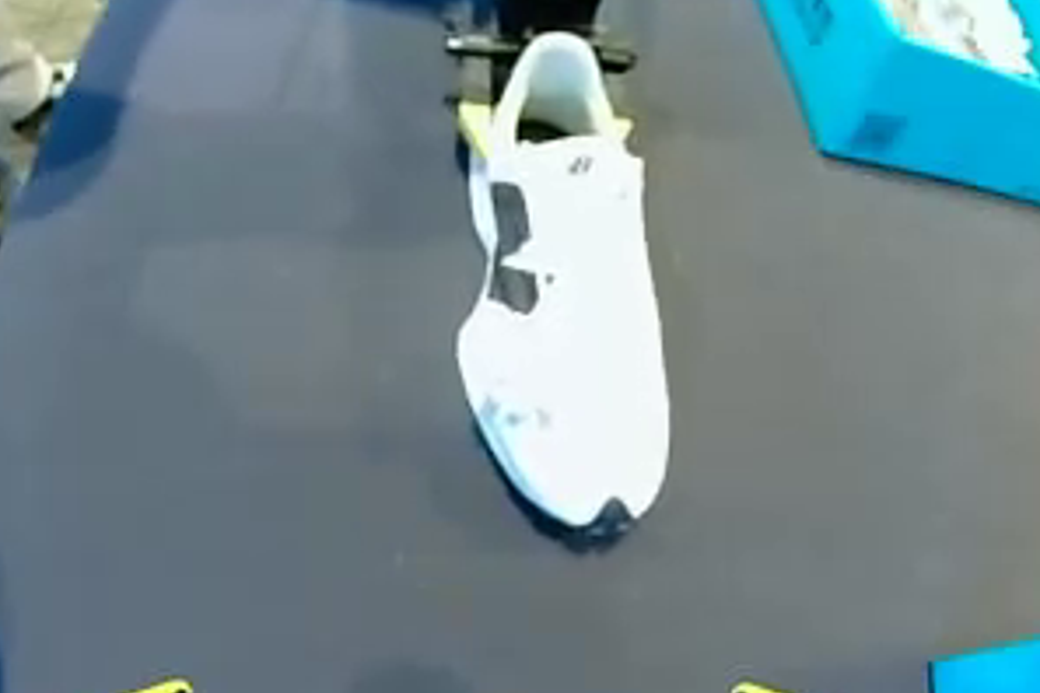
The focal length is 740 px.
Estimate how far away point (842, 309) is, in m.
0.480
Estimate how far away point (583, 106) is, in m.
0.433
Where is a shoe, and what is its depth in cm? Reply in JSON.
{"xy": [562, 355], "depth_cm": 37.5}
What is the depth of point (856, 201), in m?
0.521
